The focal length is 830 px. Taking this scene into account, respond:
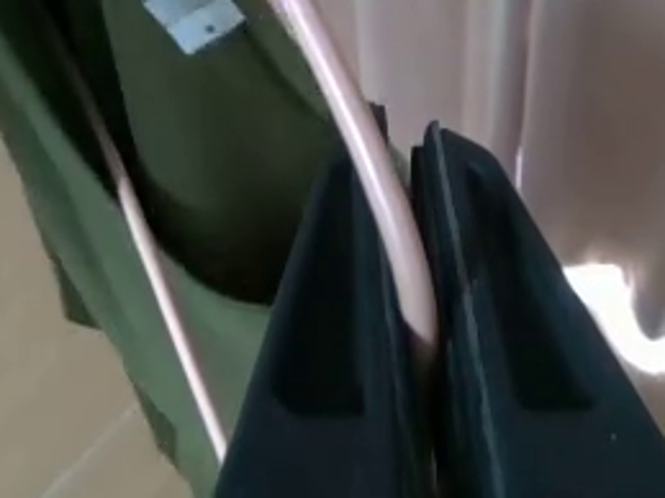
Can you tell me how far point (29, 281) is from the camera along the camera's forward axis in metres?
1.280

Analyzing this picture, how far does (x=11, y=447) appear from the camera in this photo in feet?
3.802

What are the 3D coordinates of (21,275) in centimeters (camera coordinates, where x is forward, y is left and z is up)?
(127.7, 46.8, -4.0)

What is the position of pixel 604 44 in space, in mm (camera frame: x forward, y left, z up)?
(749, -251, 187)

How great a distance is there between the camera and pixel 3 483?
1.140m

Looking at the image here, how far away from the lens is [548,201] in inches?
40.00

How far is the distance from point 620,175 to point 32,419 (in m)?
0.834

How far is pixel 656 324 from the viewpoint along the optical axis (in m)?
1.043

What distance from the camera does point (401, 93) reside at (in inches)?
38.63

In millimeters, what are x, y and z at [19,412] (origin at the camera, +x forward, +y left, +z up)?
(1180, 431, -225)

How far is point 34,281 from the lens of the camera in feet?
4.193

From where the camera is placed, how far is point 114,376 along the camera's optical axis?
1174 mm

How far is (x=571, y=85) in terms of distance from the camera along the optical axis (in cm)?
82.6
